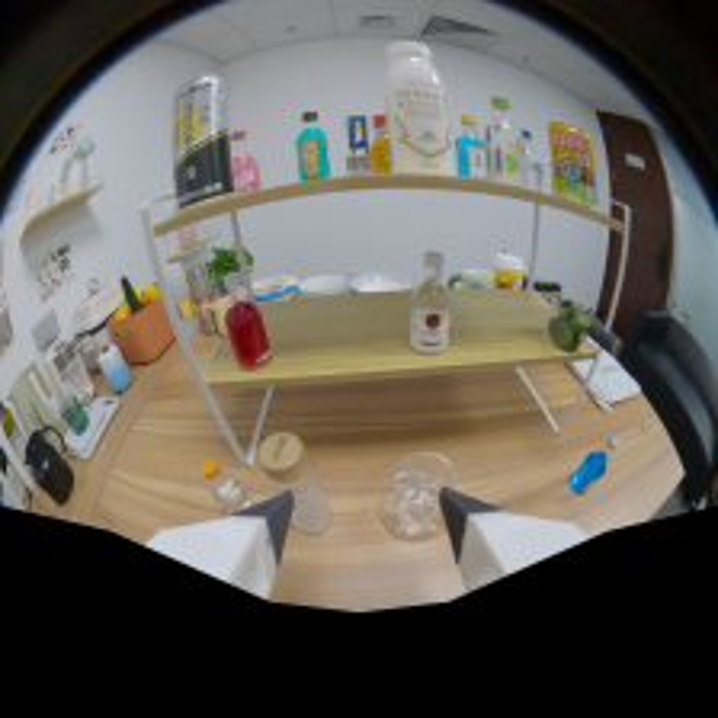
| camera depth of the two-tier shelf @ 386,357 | 28cm. |
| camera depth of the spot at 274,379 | 27cm. |
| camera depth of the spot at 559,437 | 35cm. |
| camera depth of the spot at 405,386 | 48cm. |
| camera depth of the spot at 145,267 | 95cm. |
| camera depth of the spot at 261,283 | 68cm. |
